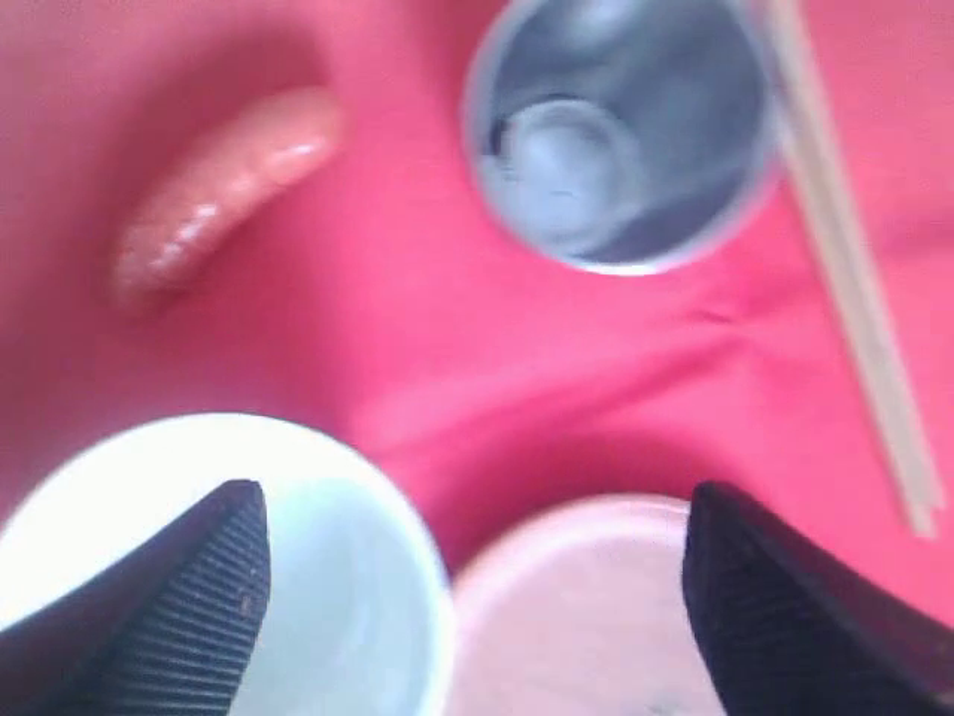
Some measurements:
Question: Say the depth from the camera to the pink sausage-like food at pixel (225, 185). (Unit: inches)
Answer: 9 inches

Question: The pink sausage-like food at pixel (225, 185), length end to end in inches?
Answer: 4 inches

